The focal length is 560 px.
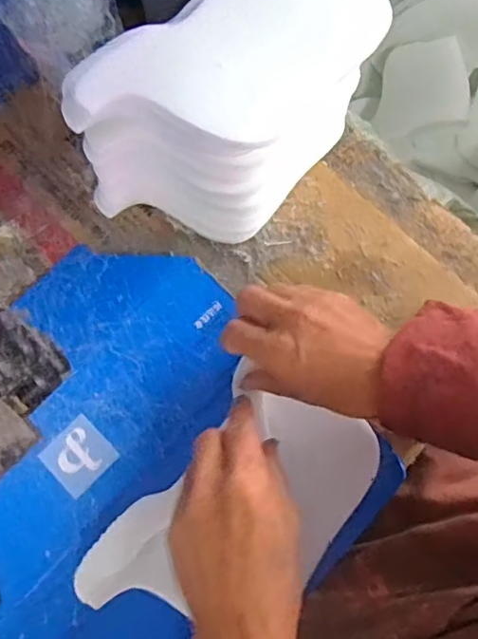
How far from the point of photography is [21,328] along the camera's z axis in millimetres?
187

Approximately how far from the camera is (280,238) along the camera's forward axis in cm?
49.1

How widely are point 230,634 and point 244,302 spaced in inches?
7.87

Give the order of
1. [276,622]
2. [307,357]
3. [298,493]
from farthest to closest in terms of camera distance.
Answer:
1. [298,493]
2. [307,357]
3. [276,622]

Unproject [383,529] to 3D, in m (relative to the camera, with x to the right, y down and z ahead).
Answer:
(0.123, 0.177, 0.489)

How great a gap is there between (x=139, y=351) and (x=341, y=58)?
295 mm

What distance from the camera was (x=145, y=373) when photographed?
460mm

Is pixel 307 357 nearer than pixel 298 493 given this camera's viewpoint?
Yes

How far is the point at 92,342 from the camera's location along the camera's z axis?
46.7 cm

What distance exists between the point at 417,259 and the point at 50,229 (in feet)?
1.067

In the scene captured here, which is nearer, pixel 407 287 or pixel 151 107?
pixel 151 107

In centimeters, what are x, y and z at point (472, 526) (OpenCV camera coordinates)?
(18.9, 16.6, 46.2)

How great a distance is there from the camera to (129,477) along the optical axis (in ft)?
1.477

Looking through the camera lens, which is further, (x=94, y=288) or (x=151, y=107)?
(x=94, y=288)

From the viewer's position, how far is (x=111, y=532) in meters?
0.419

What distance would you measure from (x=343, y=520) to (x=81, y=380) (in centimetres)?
23.1

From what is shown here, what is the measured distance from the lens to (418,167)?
0.750 m

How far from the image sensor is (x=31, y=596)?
0.431 meters

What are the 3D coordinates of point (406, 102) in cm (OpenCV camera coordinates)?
(23.3, -30.2, 75.0)

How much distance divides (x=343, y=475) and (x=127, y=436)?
17.1cm

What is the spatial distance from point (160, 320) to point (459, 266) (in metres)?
0.267

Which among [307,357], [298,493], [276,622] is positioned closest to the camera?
[276,622]

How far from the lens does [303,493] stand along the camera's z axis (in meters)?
0.435
